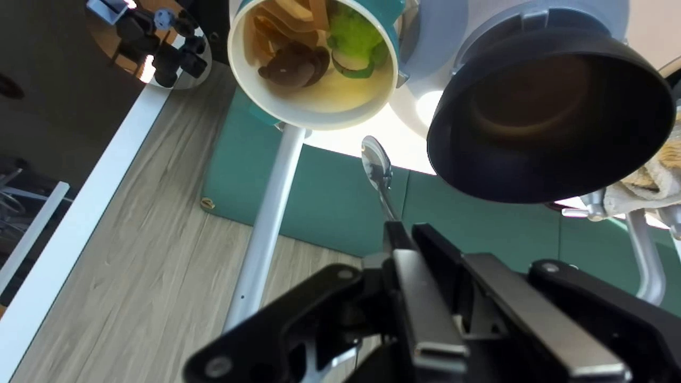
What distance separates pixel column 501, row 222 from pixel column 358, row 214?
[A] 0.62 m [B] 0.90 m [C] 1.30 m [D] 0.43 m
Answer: [A] 0.62 m
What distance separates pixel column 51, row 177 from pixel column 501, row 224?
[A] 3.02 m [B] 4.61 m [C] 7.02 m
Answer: [A] 3.02 m
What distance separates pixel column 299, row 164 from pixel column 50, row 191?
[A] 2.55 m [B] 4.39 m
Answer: [A] 2.55 m
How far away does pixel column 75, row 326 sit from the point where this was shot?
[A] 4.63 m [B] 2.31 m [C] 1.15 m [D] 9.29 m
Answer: [C] 1.15 m
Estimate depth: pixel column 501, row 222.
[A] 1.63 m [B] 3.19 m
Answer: [A] 1.63 m
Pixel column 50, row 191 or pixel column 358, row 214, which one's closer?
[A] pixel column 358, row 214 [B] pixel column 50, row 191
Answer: [A] pixel column 358, row 214
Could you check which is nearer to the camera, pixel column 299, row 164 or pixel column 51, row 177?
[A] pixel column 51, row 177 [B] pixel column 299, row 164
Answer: [B] pixel column 299, row 164
